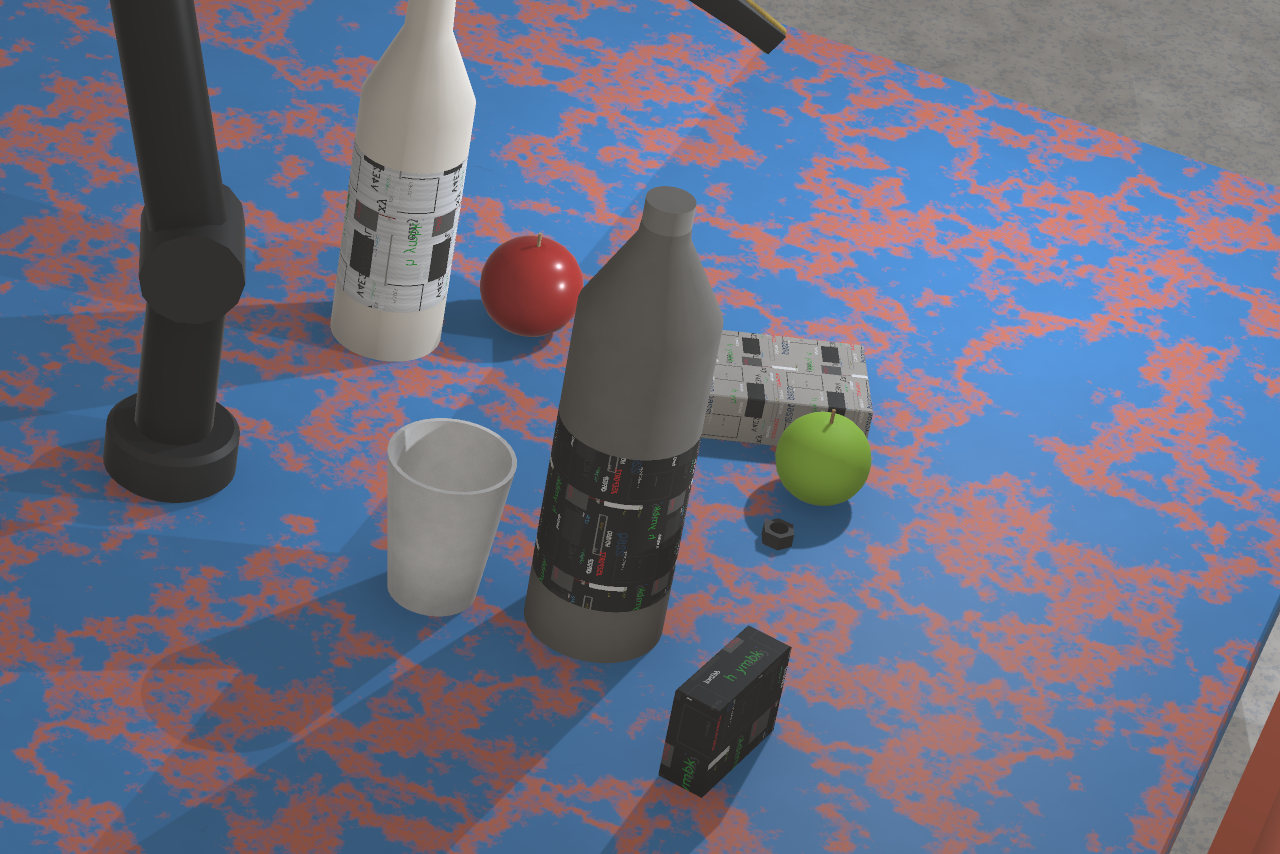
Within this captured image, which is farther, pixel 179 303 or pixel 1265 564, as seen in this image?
pixel 1265 564

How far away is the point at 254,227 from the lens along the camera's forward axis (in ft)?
9.30

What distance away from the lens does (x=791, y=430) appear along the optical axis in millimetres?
2642

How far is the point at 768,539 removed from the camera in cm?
261.2

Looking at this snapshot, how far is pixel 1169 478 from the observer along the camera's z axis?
275.2cm

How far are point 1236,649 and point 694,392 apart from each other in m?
0.44

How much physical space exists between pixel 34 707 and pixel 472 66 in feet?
2.81

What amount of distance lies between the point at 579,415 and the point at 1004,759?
342mm

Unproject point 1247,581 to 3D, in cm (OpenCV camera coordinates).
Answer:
(40.2, 10.2, 266.6)

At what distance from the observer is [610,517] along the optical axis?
7.953 feet

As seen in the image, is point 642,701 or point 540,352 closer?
point 642,701

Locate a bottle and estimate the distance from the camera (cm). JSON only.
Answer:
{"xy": [626, 442], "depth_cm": 239.3}

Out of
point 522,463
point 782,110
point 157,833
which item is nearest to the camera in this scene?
point 157,833

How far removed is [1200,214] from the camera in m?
3.05

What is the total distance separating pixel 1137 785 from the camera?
2.47 metres

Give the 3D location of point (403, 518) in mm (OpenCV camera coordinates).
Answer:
(-144, 56, 2459)

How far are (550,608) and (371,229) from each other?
0.33m

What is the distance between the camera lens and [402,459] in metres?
2.49

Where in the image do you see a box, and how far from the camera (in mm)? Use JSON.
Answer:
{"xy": [724, 711], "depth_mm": 2363}
